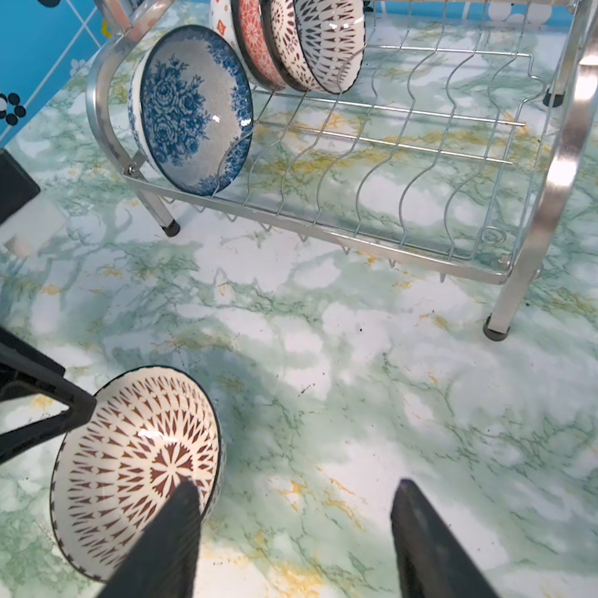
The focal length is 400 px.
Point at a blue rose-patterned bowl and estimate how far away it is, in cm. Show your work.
Location: (189, 99)
Opposite edges: (148, 158), (241, 65)
Span in the image = sqrt((241 - 148)^2 + (158 - 65)^2) = 132 px
Real span ≈ 10.8 cm
Depth = focal length * real span / span in the image = 400 * 10.8 / 132 = 32.7 cm
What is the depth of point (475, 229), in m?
0.334
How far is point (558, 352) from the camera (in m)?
0.274
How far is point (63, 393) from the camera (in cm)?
22.5
